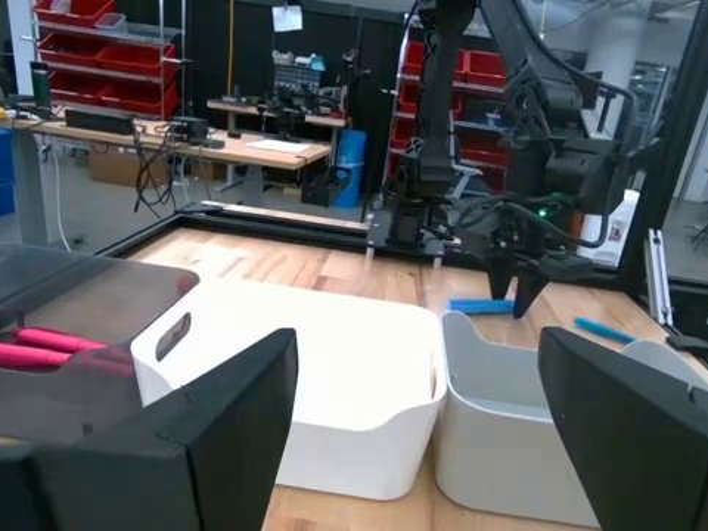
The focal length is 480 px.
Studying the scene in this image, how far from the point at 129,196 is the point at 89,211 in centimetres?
41.7

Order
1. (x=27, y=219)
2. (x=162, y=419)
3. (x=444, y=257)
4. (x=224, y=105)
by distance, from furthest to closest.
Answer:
(x=224, y=105), (x=27, y=219), (x=444, y=257), (x=162, y=419)

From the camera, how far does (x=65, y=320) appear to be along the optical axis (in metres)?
0.458

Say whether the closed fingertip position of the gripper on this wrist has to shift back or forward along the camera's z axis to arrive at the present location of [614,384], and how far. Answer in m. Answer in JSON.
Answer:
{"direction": "back", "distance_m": 0.033}

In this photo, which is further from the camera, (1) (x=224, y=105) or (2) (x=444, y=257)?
(1) (x=224, y=105)

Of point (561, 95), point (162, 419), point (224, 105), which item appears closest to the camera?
point (162, 419)

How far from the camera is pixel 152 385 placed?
11.16 inches

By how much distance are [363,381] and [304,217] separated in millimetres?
546

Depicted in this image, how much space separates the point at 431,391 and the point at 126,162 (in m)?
3.907

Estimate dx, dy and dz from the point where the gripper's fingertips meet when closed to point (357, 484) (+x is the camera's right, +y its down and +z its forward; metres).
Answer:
(-0.014, 0.118, 0.190)

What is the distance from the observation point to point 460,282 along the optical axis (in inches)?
28.26

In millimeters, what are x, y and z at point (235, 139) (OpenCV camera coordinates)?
(-536, -574, 2209)

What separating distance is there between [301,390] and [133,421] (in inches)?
13.06

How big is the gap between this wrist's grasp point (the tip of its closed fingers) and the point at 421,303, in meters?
0.528

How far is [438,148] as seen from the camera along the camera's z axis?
690mm

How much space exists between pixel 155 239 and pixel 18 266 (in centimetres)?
29.1

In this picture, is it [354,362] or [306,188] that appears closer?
[354,362]

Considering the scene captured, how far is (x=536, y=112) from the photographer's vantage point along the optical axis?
1.625ft

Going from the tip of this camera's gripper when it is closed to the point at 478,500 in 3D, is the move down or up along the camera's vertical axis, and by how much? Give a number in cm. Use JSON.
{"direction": "down", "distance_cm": 13.2}

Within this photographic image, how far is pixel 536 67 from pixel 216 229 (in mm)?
552

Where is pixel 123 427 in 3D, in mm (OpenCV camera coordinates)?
(-30, 21, 64)

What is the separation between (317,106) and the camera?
3.360m

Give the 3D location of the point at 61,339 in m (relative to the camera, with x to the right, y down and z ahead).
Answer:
(-0.243, 0.062, 0.409)

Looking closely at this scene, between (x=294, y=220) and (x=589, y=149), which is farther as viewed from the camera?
(x=294, y=220)

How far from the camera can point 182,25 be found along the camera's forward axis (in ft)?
11.295

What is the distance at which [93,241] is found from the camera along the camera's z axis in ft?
8.701

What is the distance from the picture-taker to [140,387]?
28.9cm
